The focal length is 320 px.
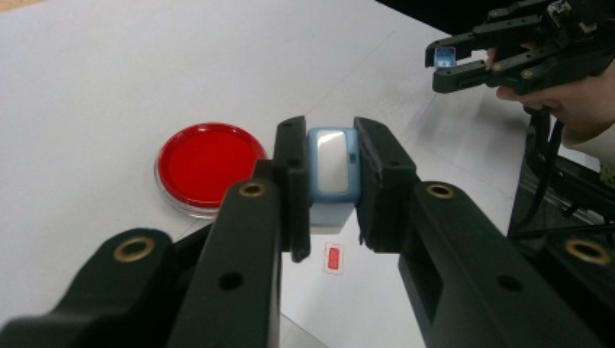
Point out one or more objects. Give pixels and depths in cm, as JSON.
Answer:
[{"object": "dish", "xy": [206, 163], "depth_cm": 22.8}]

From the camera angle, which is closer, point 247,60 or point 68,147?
point 68,147

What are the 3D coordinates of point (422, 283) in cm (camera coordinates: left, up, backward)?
(-2.8, -2.7, -7.7)

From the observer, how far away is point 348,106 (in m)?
0.315

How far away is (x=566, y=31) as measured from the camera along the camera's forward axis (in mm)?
237

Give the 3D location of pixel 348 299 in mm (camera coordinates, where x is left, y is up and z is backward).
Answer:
(-26, -81, -202)

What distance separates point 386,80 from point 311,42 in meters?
0.099

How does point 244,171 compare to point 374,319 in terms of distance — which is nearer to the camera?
point 374,319

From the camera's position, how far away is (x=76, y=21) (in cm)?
31.2

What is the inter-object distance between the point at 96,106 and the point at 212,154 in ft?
0.366

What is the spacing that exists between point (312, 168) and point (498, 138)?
12.03 inches

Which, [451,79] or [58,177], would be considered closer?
[58,177]

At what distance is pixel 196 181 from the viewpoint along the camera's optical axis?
0.218 meters

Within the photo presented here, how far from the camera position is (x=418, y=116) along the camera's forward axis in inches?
12.85

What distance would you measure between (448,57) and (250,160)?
0.632ft

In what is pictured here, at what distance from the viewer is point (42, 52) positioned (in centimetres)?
27.8

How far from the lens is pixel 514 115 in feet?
1.181

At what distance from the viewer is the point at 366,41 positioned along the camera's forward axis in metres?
0.395
